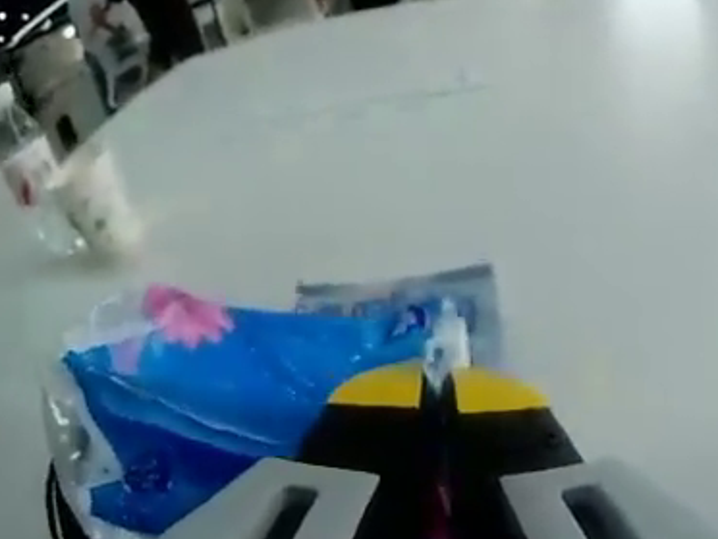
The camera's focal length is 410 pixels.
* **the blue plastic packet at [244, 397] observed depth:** 0.122m
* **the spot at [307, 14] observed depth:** 2.044m
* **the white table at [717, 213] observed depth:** 0.171m
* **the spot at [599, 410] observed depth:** 0.135m
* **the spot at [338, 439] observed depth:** 0.080m
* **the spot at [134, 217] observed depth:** 0.357m
